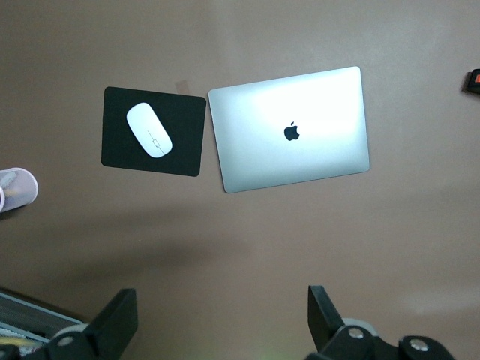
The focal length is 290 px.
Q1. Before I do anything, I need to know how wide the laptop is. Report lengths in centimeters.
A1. It's about 20.8 centimeters across.

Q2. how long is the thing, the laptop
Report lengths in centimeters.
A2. close to 30.2 centimeters

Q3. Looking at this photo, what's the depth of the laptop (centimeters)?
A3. The depth is 58.5 centimeters.

